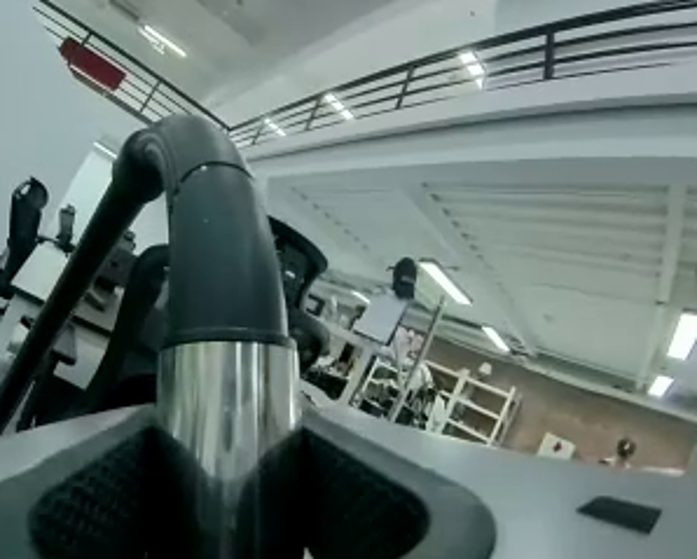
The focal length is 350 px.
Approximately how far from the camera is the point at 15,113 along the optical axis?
2.302 meters

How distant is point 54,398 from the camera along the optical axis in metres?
0.740

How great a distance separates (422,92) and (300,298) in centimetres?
281.1

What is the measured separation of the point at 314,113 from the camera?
4.088m

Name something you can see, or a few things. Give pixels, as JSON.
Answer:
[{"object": "shiny tube", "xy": [225, 396]}]

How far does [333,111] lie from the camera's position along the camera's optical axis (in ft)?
13.591

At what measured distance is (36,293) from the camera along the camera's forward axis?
771 mm

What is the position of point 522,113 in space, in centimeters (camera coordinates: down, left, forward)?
(-90.2, -105.2, 196.5)

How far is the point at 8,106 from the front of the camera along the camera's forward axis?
2224 mm

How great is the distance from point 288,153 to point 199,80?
6015 mm

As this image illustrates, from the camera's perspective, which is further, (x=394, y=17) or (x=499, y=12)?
(x=394, y=17)

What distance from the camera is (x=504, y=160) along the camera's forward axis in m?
2.041

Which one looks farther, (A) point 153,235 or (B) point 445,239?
(A) point 153,235

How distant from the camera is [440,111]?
233.0 cm

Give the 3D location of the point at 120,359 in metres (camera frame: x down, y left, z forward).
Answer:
(0.178, 0.447, 0.617)

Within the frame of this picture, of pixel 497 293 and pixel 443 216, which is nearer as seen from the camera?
pixel 443 216

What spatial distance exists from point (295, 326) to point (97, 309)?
0.789 m

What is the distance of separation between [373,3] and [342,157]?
2801 mm
